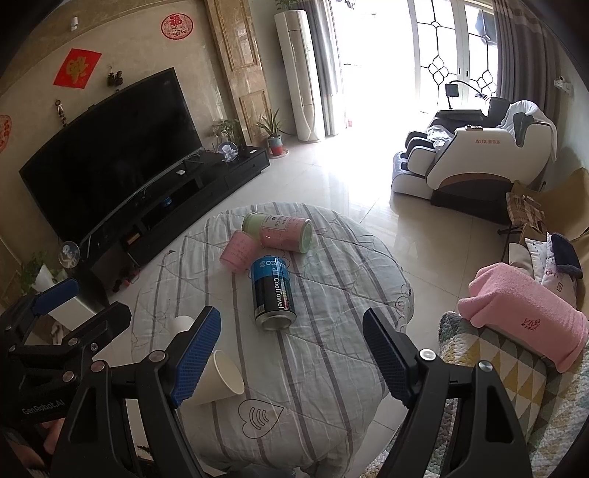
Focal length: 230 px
Camera-to-point (278, 60) range, in feet? No need to be exact. Number only. 6
Let me know the depth of point (303, 92). Give it in feet. No need to be exact. Number only. 7
What distance is point (402, 324) from the camera at, in feet? No need to be exact. Number only. 1
How far would I have to move to get from point (454, 175) to point (416, 101) in a straight line, in feet? No need to be exact. Number only. 5
What's nearer the camera in this picture, point (454, 175) or point (215, 134)? point (454, 175)
Any idea how far point (303, 92) is from point (454, 116), in feet? No need to be exact. Number only. 5
Point (454, 116) is how far from the camera, in feet? No need to be exact. Number only. 4
If you stretched a string from point (215, 134) straight to point (402, 324), how long would it be, in feet? No need to be exact. Number only. 7
